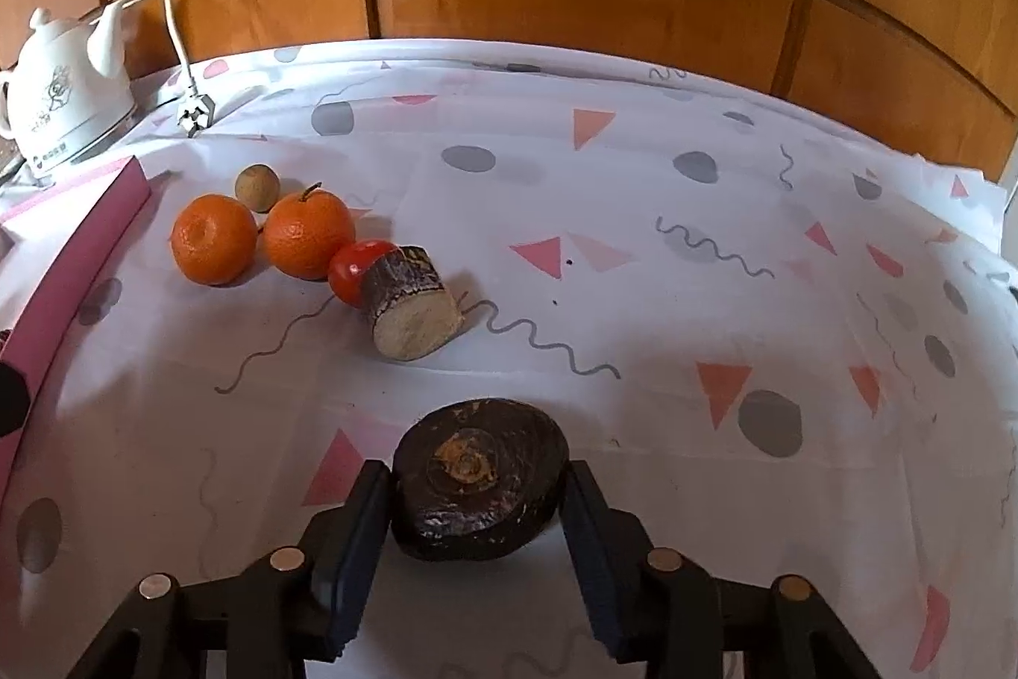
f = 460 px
The dark fruit @ <477, 468> is roughly 1.6 inches across.
The distance from the camera to the small tan fruit @ <258, 186> comes out to 8.2 inches.
The z-distance from the camera to the dark fruit @ <477, 468> is 4.3 inches.
Along the camera's viewing axis, the patterned cloth is 6.8 inches out.
